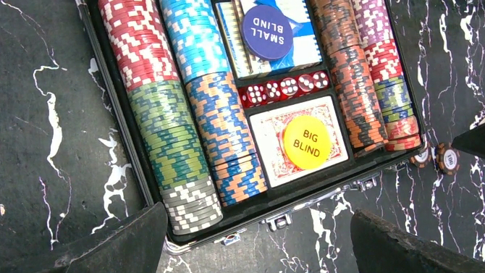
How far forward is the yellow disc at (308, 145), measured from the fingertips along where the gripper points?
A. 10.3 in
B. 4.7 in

B.

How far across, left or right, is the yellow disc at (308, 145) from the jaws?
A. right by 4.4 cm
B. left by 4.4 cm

A.

